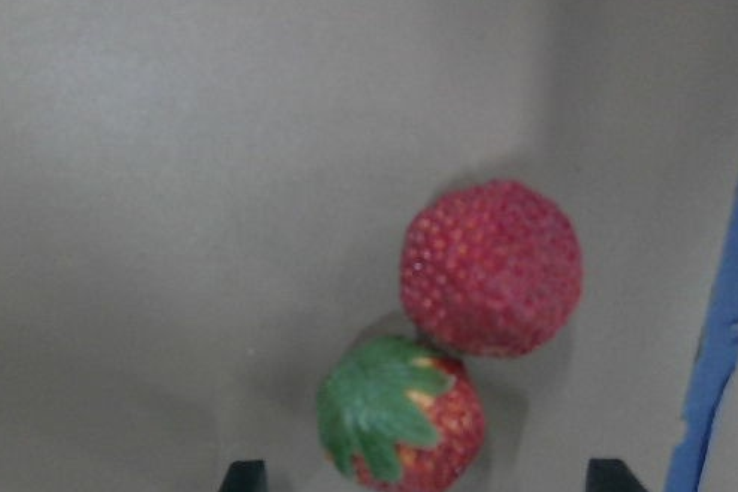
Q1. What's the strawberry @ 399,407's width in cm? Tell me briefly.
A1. Roughly 3.2 cm.

